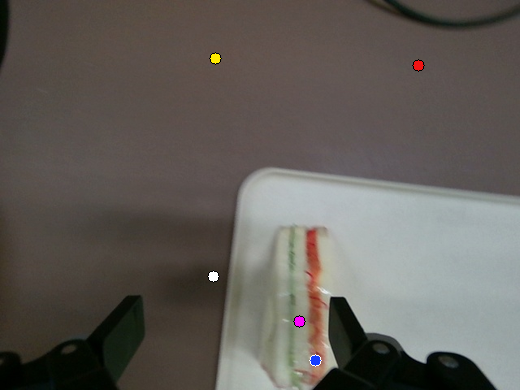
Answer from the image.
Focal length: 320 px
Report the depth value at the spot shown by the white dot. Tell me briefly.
The camera is 329 mm from the spot shown by the white dot.

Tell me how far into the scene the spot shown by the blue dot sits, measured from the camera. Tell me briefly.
Estimated at 282 mm.

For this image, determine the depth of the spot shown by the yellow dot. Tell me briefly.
About 329 mm.

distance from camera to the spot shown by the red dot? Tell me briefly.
I'd say 324 mm.

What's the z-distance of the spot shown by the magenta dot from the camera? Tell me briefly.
About 289 mm from the camera.

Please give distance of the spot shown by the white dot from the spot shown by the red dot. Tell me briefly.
That's roughly 305 mm.

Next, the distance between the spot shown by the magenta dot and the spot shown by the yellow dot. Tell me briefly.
My estimate is 276 mm.

